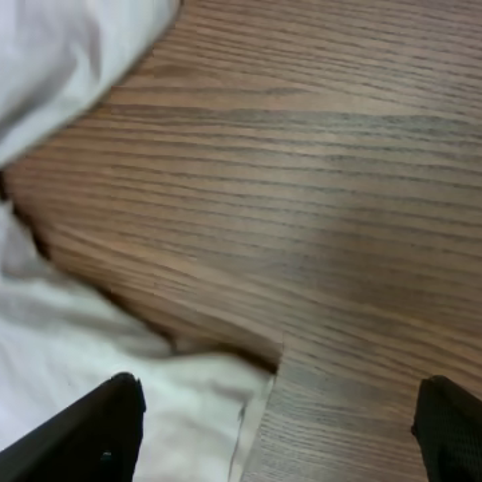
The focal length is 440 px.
If I wanted my jaws lined up with the trousers at (x=216, y=388), how far would I slide sideways? No need to be exact. Tell me briefly.
Answer:
Looks like 4cm left.
Please tell me the depth of the trousers at (x=216, y=388) as seen from the camera. No need to be exact. Tell me briefly.
Answer:
Around 30cm.
